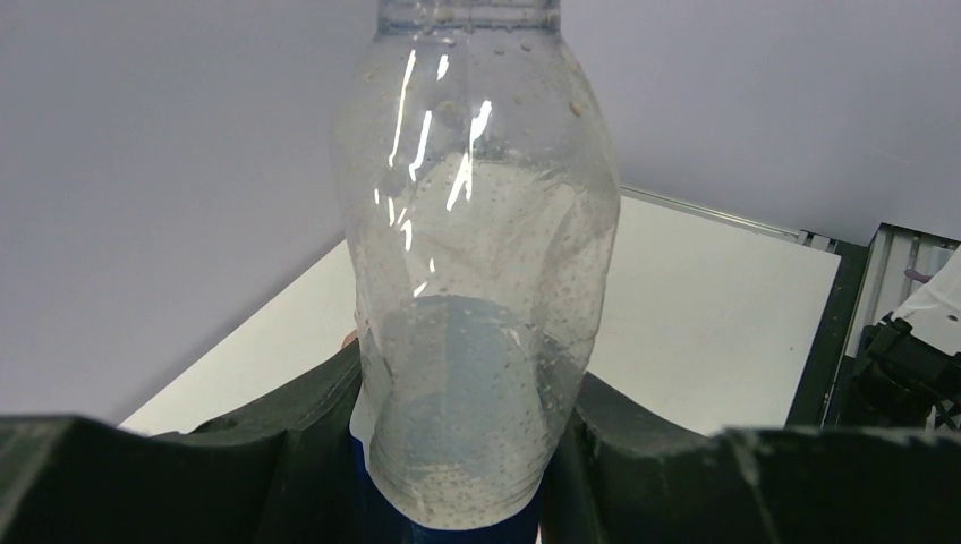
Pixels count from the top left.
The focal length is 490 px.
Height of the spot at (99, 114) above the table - 13.5 inches
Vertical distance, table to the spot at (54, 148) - 13.1 inches
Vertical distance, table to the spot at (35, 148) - 13.4 inches
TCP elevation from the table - 16.4 inches
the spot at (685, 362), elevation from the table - 0.0 inches
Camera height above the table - 20.9 inches
